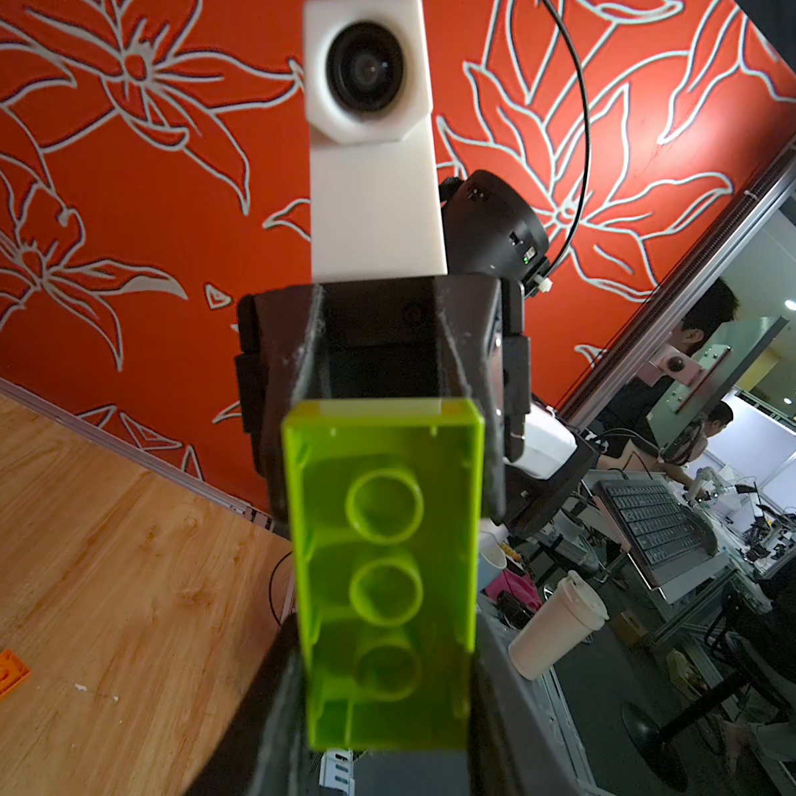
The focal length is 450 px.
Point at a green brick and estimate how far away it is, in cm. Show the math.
Pixel: (354, 487)
Opposite edges: (296, 574), (475, 574)
Size in the image = 475 - 296 = 179 px
Real size: about 3.2 cm
Distance = focal length * real size / size in the image = 450 * 3.2 / 179 = 8.0 cm
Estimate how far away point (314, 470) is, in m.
0.076
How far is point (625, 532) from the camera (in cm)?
63.7
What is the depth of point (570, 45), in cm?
52.4
